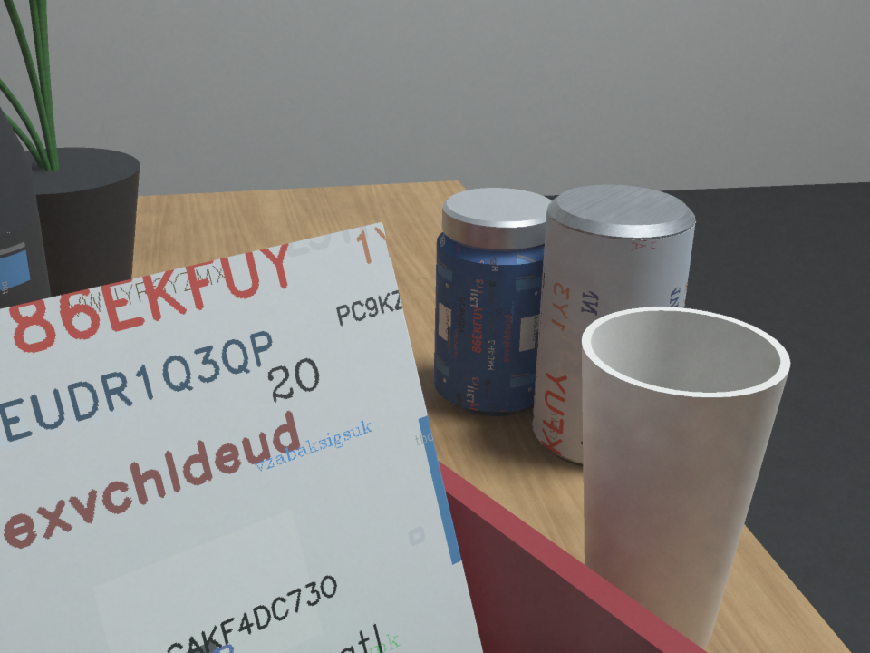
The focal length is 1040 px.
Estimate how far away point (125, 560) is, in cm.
24.5
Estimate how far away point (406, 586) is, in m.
0.289
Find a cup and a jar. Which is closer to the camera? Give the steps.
Cup: at (673, 453), depth ≈ 32.9 cm
Jar: at (489, 299), depth ≈ 50.1 cm
Compare the depths: 32.9 < 50.1
Closer: cup
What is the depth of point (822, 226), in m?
3.012
